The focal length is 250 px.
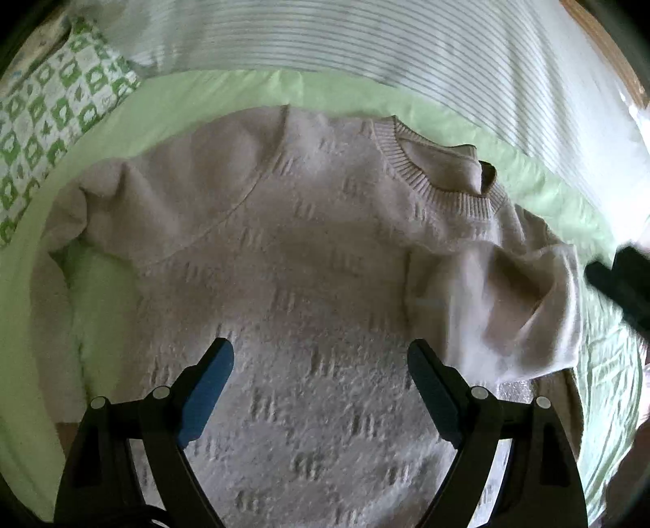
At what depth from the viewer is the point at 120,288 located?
15.0cm

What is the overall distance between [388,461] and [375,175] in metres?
0.237

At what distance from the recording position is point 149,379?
13.2cm

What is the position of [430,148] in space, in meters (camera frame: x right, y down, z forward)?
(0.123, -0.141, 0.239)

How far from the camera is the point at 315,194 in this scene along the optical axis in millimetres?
198

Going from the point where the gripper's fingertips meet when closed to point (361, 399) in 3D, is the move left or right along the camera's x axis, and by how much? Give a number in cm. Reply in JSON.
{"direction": "right", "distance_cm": 2.7}

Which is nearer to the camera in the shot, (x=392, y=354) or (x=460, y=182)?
(x=392, y=354)

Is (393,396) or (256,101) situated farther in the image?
(256,101)

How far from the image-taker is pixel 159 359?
0.140 metres

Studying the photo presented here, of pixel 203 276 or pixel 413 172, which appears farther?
pixel 413 172

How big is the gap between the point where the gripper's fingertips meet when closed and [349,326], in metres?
0.043

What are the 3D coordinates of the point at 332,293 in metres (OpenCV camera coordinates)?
(0.007, 0.014, 0.174)

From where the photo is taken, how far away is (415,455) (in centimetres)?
13.8

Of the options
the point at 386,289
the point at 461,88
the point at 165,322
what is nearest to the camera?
the point at 165,322

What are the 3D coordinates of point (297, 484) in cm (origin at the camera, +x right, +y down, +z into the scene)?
(-1.5, 13.9, 12.1)

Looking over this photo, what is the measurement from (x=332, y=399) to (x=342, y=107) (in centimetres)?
28.4

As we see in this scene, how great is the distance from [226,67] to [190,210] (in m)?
0.220

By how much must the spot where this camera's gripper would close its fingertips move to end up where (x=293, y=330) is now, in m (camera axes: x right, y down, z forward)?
(-0.018, 0.003, 0.032)

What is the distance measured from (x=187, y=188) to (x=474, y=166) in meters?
0.300

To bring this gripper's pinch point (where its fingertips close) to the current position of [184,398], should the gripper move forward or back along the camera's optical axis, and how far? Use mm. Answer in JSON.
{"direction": "back", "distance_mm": 65}

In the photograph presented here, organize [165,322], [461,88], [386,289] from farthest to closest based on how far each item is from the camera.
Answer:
[461,88]
[386,289]
[165,322]

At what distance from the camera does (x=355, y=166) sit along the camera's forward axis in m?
0.215

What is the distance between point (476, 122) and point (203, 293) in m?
0.393

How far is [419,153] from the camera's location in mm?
236

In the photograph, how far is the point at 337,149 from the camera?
0.216 m

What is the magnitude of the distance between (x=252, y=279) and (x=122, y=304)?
109 mm

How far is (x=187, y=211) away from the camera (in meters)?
0.179
